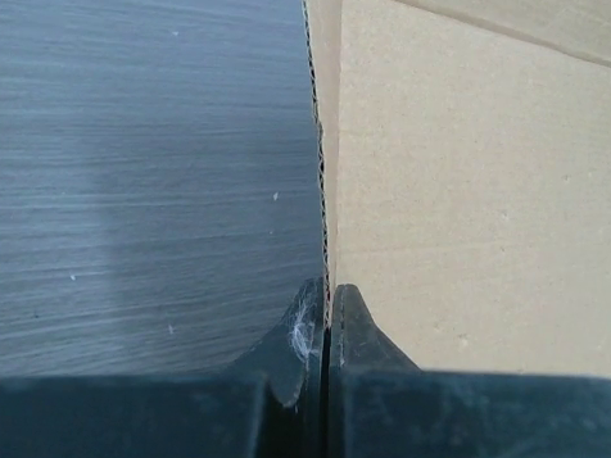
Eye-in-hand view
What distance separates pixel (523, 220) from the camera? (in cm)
22.7
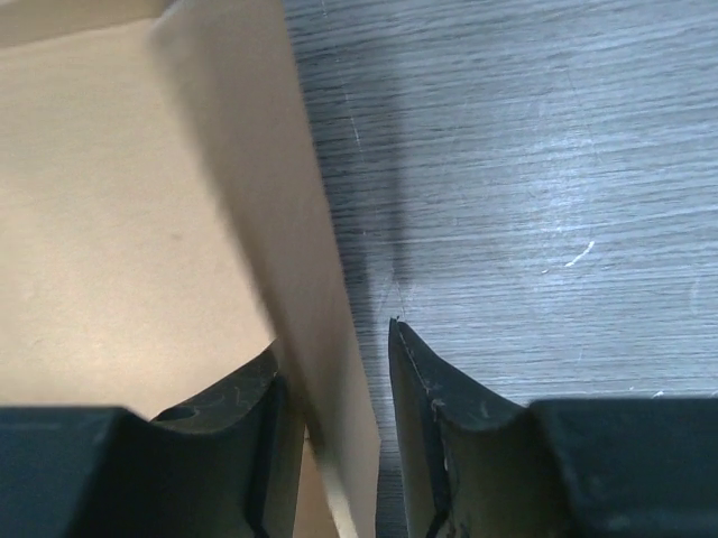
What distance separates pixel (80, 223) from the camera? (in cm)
14.5
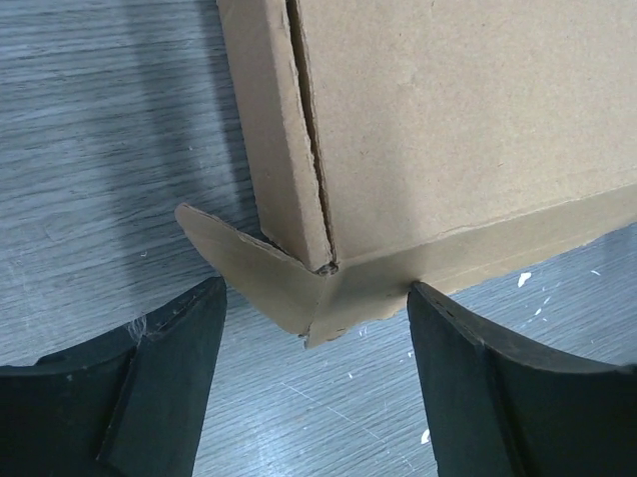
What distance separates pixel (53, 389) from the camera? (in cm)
5.4
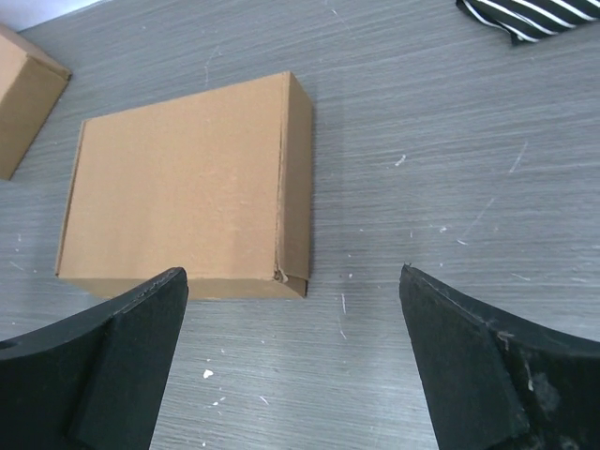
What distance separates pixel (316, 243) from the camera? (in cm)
34.4
